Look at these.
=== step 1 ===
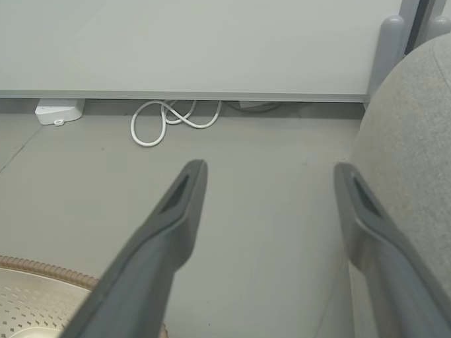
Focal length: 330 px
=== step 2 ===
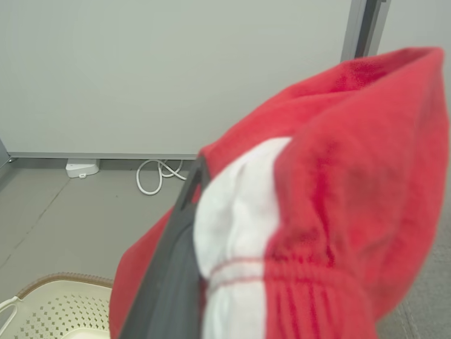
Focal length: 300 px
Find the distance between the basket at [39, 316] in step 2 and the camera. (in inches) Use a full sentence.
Judging by eye, the basket at [39, 316] in step 2 is 18.8 inches from the camera.

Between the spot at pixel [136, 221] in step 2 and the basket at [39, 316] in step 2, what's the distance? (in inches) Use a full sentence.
The distance from the spot at pixel [136, 221] in step 2 to the basket at [39, 316] in step 2 is 12.0 inches.

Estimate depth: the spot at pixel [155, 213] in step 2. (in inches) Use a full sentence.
The depth of the spot at pixel [155, 213] in step 2 is 30.3 inches.

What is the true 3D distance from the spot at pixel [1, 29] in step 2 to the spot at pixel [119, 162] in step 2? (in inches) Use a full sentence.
The spot at pixel [119, 162] in step 2 lies at a distance from the spot at pixel [1, 29] in step 2 of about 18.3 inches.

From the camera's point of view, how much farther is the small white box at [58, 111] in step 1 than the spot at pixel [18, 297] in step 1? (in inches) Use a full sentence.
Relative to the spot at pixel [18, 297] in step 1, the small white box at [58, 111] in step 1 is further back by 14.6 inches.

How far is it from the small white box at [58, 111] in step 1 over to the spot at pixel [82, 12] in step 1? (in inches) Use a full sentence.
Measured point to point, the small white box at [58, 111] in step 1 and the spot at pixel [82, 12] in step 1 are 10.3 inches apart.

